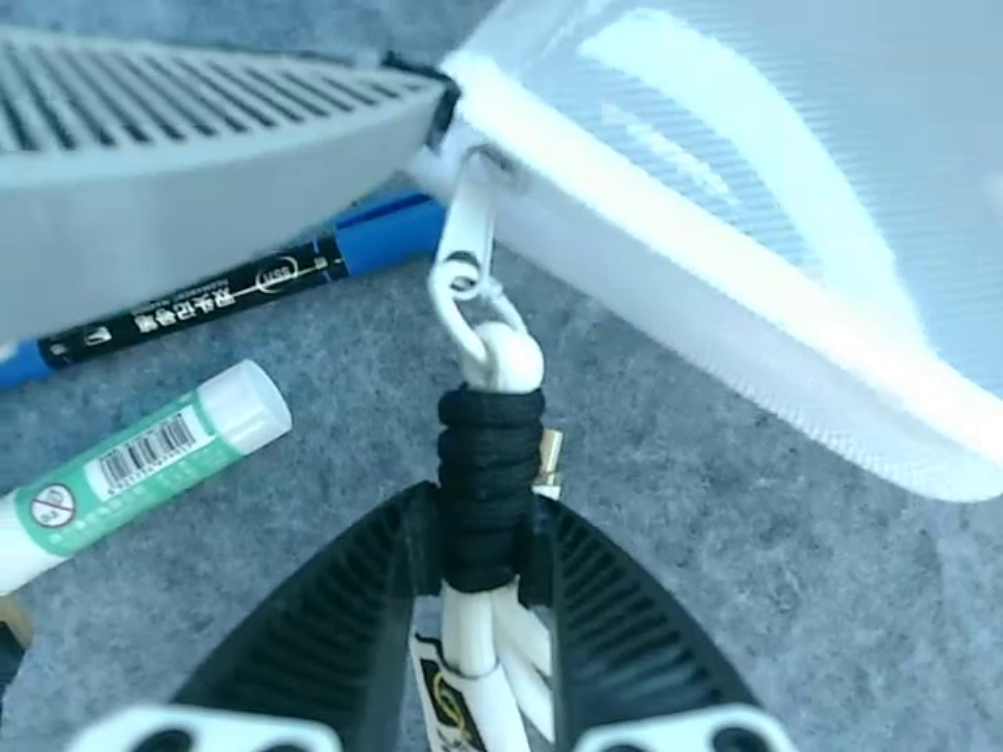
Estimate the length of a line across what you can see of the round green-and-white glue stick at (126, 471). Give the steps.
Real span ≈ 1.8 cm
Opposite edges: (108, 439), (148, 508)
Apparent span = √((148 − 108)² + (508 − 439)²) = 80 px
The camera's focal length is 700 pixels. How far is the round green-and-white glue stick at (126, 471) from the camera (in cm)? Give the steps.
Distance = focal length × real span / apparent span = 700 × 1.8 / 80 = 15.8 cm
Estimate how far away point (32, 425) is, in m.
0.18
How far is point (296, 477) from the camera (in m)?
0.18
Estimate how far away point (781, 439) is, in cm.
18.9
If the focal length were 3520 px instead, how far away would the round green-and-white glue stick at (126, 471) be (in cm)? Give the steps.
Distance = focal length × real span / apparent span = 3520 × 1.8 / 80 = 79.2 cm
